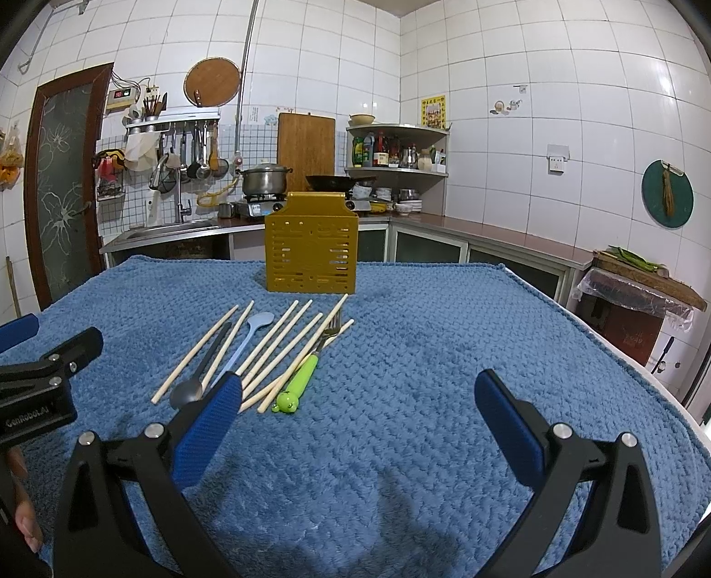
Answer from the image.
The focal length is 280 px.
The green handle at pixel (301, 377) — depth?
25 cm.
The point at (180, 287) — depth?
46 cm.
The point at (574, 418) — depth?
19 cm.
